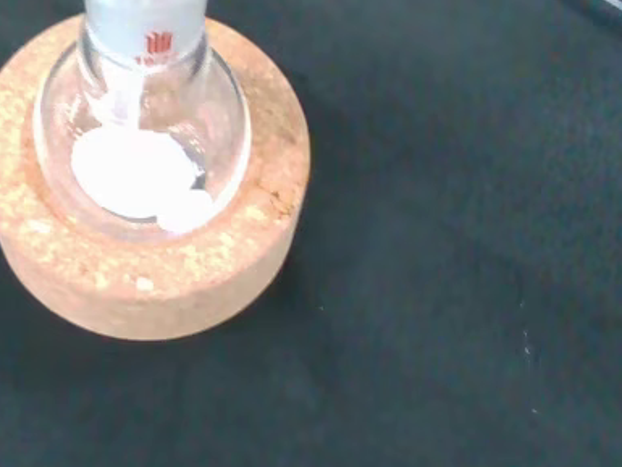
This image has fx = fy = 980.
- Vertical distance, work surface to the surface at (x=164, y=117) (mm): 50
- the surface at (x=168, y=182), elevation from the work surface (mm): 36
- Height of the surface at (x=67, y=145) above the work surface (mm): 37
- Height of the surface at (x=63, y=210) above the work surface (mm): 30
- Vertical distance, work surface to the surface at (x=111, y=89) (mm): 58
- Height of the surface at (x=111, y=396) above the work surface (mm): 0
